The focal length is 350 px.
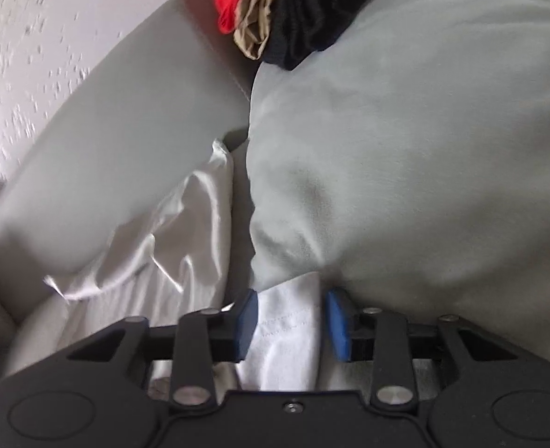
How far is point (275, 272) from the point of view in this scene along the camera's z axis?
17.9cm

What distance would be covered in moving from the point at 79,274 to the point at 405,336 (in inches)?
25.21

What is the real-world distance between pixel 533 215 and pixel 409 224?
0.049 meters

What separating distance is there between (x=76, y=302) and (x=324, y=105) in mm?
495

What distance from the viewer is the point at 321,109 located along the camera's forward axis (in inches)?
8.77

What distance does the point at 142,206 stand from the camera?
1.761 ft

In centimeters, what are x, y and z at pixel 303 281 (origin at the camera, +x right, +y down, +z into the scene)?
(1.2, 2.4, 14.5)

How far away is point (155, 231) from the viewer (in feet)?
1.325

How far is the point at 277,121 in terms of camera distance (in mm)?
288

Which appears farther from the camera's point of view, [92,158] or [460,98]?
[92,158]

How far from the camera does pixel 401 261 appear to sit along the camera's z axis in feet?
0.402

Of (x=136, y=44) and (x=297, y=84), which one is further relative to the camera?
(x=136, y=44)

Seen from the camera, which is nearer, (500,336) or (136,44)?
(500,336)

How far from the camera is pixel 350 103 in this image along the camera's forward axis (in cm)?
19.4

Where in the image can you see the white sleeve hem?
(288, 330)

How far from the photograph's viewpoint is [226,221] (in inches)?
12.95

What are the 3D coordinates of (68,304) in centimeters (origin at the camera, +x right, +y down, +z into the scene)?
(-35.9, 14.0, 51.3)

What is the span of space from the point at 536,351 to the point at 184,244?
0.344m
